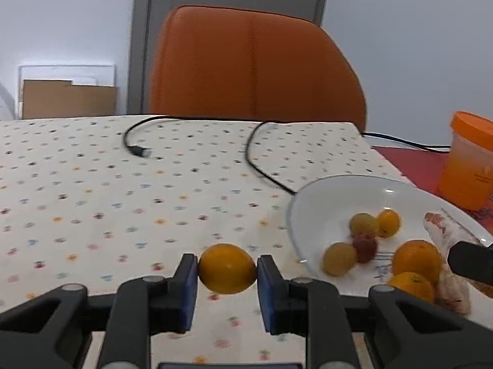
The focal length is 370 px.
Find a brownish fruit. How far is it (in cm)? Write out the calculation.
Pixel: (339, 257)
Edge pixels: (339, 242), (339, 276)
Apparent size = 276 - 242 = 34 px
Physical size ≈ 2.6 cm
Depth = focal length * physical size / apparent size = 370 * 2.6 / 34 = 28.3 cm
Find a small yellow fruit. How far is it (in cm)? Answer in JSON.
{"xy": [389, 222], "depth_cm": 31.7}
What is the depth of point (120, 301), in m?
0.087
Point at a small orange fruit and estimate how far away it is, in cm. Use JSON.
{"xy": [417, 255], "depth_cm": 24.9}
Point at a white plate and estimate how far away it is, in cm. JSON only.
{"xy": [320, 213], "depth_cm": 31.4}
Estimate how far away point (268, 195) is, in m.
0.374
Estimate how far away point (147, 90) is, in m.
1.689
